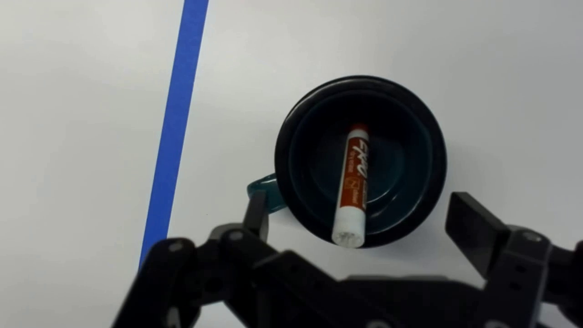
1. How wide does the hand have to open to take the marker seen at (354, 182)? In inches, please.
0.7 inches
